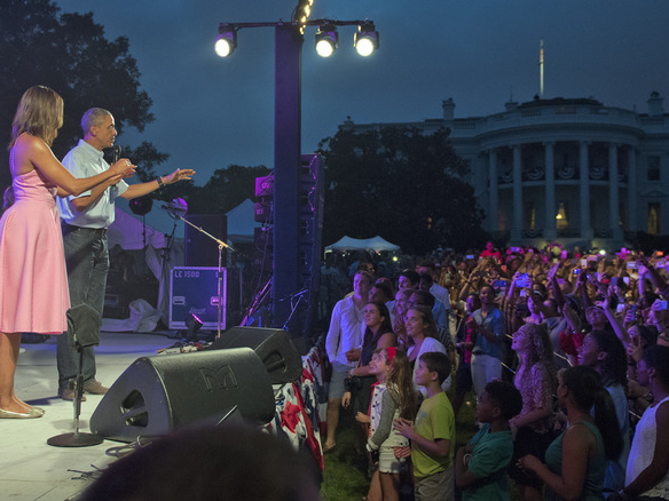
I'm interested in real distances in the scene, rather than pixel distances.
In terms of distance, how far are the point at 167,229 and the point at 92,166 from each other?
1229cm

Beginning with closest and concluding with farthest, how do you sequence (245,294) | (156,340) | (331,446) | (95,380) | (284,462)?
1. (284,462)
2. (95,380)
3. (331,446)
4. (156,340)
5. (245,294)

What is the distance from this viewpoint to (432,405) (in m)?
4.96

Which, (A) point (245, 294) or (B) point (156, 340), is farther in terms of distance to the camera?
(A) point (245, 294)

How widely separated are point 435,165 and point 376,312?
3858cm

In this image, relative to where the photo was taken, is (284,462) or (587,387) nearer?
(284,462)

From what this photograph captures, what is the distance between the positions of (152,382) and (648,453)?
115 inches

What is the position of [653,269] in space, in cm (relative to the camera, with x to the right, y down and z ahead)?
(442, 26, 923)

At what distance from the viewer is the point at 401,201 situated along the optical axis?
4351 centimetres

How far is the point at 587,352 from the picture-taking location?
5184 mm

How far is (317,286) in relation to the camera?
38.3 feet

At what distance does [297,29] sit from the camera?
9422 millimetres

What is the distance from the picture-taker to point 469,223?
45.6m

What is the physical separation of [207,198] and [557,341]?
68287mm

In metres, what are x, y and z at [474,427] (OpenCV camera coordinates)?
(1.80, 2.27, 8.60)

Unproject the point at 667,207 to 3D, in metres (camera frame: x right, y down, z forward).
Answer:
(32.76, -4.23, 65.62)

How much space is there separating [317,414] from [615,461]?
3145 mm

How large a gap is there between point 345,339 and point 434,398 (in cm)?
245

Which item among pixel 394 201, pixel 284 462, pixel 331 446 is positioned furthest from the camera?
pixel 394 201

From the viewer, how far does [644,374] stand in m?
4.35

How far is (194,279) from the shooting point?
12.0 metres

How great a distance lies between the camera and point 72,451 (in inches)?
142

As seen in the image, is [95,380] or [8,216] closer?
[8,216]
